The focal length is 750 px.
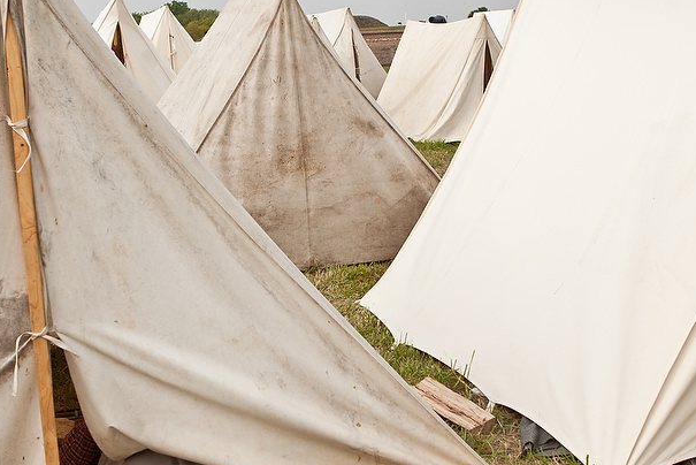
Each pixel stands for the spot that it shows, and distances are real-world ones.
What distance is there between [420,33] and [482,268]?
34.5ft

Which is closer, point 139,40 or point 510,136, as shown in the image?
point 510,136

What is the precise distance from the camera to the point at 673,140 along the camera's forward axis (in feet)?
9.66

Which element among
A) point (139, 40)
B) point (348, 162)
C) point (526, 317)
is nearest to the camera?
point (526, 317)

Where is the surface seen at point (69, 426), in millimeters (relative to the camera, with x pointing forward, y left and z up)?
(3082, 1167, -812)

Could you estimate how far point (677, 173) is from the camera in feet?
9.43

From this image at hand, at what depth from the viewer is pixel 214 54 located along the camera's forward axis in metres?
5.72

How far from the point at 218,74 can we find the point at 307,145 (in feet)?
2.82

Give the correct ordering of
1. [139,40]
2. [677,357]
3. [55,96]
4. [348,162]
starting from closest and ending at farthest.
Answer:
[55,96] < [677,357] < [348,162] < [139,40]

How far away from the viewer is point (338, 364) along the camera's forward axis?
2.41 metres

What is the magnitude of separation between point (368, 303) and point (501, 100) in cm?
132

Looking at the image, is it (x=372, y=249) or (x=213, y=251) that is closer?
(x=213, y=251)

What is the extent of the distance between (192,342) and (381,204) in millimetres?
3232

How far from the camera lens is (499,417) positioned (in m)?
3.11

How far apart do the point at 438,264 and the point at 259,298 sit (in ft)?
5.55

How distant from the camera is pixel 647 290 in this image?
2790 millimetres

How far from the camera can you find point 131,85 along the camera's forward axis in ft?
7.50

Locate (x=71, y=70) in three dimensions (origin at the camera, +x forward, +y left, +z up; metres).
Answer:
(2.16, 0.78, 0.45)

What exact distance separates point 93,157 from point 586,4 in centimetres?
253

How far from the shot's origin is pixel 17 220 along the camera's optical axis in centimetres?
214

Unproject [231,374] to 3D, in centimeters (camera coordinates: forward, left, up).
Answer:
(230, 36, -44)

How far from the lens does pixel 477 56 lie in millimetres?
11903
